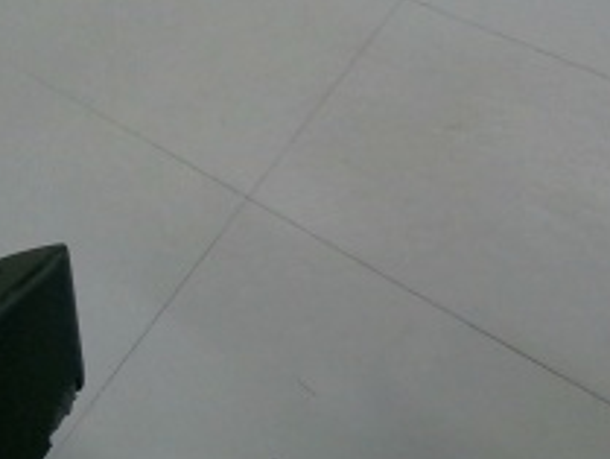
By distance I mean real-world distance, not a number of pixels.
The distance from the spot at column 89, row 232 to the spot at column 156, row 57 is 6.9 centimetres.
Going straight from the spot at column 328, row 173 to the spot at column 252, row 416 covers 7.5 centimetres.
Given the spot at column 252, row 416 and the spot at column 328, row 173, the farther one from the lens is the spot at column 328, row 173.
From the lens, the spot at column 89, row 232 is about 20.0 centimetres away.
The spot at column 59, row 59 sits 23.2 centimetres from the camera.
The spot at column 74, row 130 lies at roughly 21.8 centimetres from the camera.
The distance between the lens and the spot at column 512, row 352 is 16.6 centimetres.
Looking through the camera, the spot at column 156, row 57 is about 22.7 centimetres away.
